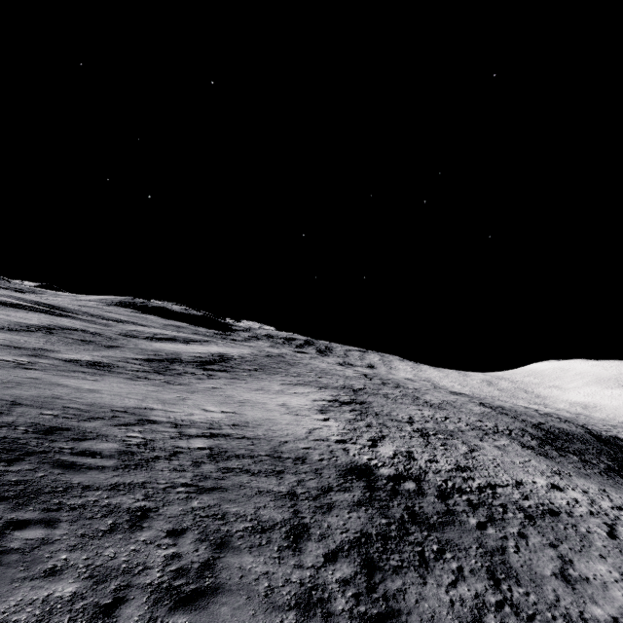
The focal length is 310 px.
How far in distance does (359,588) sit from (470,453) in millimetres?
19544

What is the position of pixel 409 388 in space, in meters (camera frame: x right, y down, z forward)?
(17.20, 13.61, 54.78)

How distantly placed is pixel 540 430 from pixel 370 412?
86.7ft

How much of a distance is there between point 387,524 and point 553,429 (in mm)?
45866

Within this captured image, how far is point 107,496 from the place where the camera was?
829 cm

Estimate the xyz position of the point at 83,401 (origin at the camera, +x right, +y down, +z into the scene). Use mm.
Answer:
(-10843, 4277, 14797)

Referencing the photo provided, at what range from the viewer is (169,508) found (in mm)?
8539

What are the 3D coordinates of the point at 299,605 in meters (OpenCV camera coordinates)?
(-0.26, 6.26, 6.62)

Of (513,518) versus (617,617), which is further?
(513,518)

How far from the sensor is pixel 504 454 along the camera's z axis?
25484mm

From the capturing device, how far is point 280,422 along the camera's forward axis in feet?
67.3

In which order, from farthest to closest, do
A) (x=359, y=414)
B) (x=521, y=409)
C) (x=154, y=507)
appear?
(x=521, y=409)
(x=359, y=414)
(x=154, y=507)

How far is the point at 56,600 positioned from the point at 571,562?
15736 mm

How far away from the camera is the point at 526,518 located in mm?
14180

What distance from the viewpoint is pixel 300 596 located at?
688 centimetres

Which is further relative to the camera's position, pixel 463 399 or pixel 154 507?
pixel 463 399

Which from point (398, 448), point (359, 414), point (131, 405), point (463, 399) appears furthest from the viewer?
point (463, 399)

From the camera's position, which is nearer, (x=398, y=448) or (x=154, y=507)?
(x=154, y=507)

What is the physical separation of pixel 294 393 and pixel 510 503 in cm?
2139

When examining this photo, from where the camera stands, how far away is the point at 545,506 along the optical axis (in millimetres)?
15977

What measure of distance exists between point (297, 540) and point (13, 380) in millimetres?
15614

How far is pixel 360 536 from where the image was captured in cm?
985

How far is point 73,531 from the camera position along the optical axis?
6.82 meters
